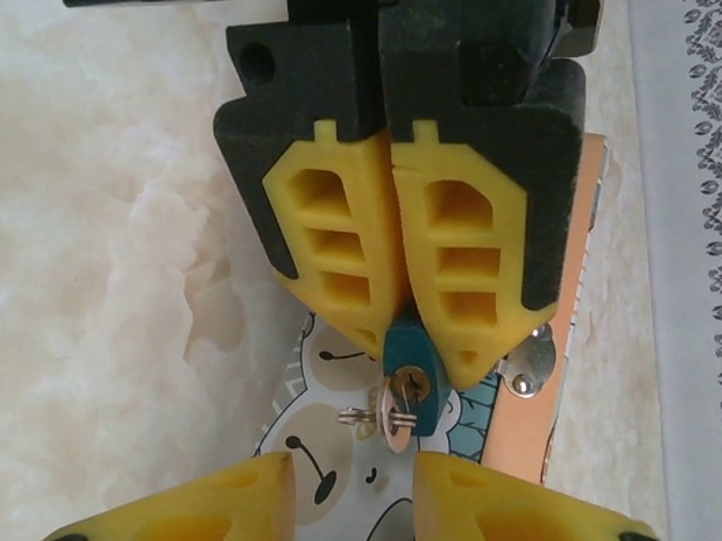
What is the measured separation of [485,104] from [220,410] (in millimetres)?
185

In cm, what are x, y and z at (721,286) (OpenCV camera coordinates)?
(33.2, 1.5, 49.4)

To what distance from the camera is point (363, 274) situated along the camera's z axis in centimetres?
9.9

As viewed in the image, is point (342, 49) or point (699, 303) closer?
point (342, 49)

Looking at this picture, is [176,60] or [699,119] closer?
[176,60]

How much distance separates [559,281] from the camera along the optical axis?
8.5cm

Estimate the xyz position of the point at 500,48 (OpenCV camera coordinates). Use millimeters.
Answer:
(16, -25, 62)

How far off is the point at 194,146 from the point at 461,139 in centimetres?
17.9

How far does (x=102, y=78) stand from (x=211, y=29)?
5.8cm

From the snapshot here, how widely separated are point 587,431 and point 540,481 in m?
0.309

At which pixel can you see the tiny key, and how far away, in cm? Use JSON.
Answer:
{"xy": [395, 409], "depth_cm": 10.9}

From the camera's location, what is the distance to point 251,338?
231 millimetres

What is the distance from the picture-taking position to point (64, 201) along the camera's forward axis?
19.0cm

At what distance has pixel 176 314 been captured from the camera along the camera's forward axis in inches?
8.32

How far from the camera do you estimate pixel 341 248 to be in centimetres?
9.9

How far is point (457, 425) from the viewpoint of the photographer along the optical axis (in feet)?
0.435

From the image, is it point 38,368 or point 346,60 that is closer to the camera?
point 346,60

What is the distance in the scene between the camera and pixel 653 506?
44.8cm

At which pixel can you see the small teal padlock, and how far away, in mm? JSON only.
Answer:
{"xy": [409, 354], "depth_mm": 107}
